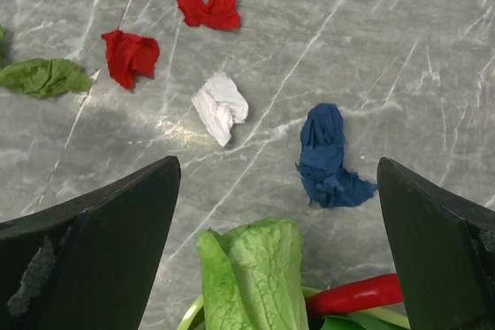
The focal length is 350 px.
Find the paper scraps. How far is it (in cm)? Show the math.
Location: (131, 54)
Edges: (108, 63), (159, 52)
Apparent size = √((159 − 108)² + (63 − 52)²) = 52 px
Physical size ≈ 5.9 cm
Depth = focal length × physical size / apparent size = 350 × 5.9 / 52 = 39.7 cm
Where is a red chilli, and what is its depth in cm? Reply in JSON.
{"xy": [358, 295], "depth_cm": 27.2}
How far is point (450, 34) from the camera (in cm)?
45.0
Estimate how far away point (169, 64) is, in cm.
42.1
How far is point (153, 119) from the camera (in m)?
0.408
